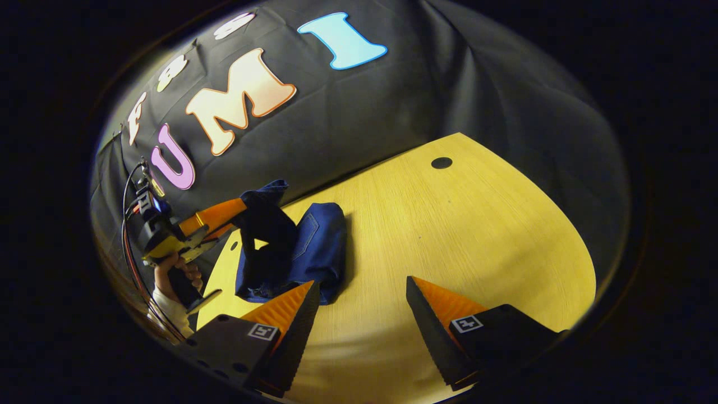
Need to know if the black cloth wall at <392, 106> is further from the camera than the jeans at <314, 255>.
Yes
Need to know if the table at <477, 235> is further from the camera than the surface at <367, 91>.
No
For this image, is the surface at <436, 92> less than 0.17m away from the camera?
No
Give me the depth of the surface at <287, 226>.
About 33.7cm
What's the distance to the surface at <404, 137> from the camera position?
About 50.7cm
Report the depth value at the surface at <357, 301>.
About 24.6cm
